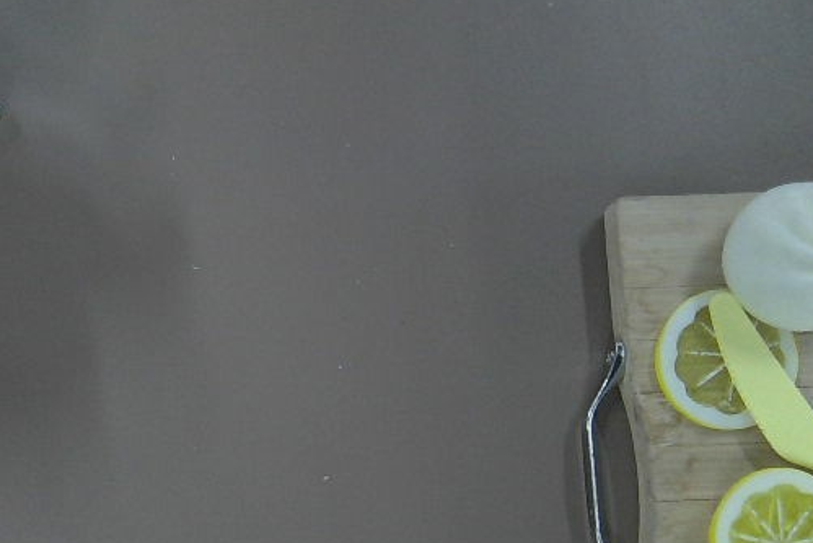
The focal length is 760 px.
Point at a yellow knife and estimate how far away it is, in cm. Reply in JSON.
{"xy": [784, 414], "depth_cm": 30.4}
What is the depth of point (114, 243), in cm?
34.1
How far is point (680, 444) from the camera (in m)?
0.311
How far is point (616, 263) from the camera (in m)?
0.326
